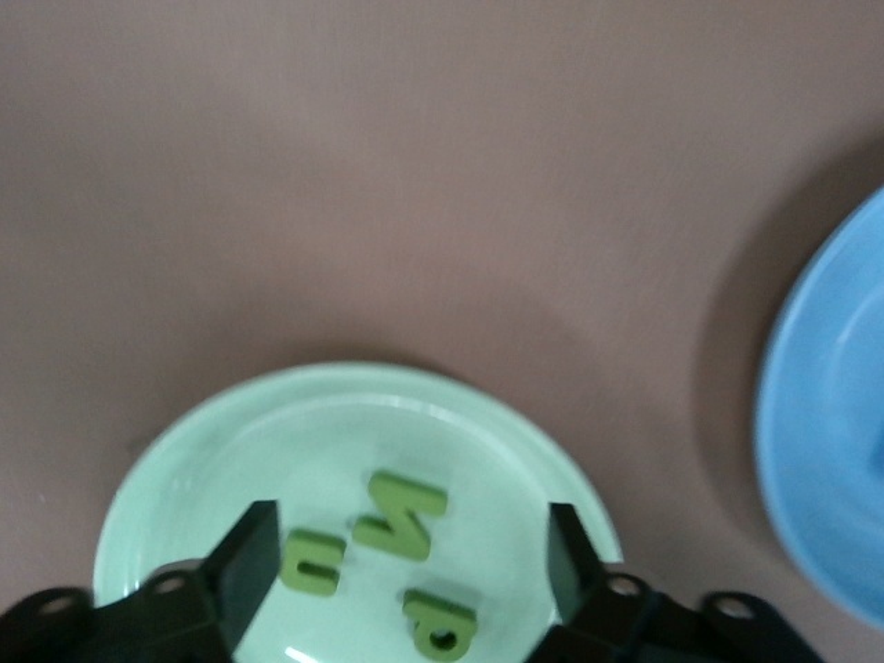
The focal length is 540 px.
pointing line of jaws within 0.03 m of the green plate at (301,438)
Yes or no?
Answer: No
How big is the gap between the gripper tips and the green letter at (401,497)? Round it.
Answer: 4 cm
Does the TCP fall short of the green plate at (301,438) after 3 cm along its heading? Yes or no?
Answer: Yes
